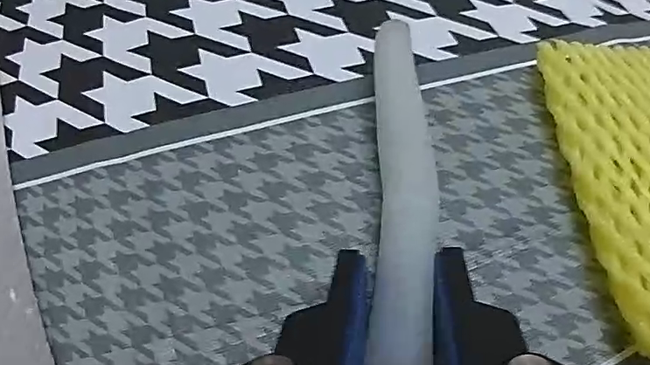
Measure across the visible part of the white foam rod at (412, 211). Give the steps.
Physical size ≈ 1.5 cm
Endpoints: (381, 210), (438, 212)
Size in pixels = √((438 − 381)² + (212 − 210)²) = 57 px
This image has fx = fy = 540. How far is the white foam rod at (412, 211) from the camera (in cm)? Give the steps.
Depth = focal length × physical size ÷ size in pixels = 540 × 1.5 ÷ 57 = 14.2 cm
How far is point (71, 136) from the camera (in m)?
0.15
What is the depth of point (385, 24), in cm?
19.4
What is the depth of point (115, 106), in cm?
16.2
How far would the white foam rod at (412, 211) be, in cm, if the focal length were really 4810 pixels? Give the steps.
Depth = focal length × physical size ÷ size in pixels = 4810 × 1.5 ÷ 57 = 126.6 cm
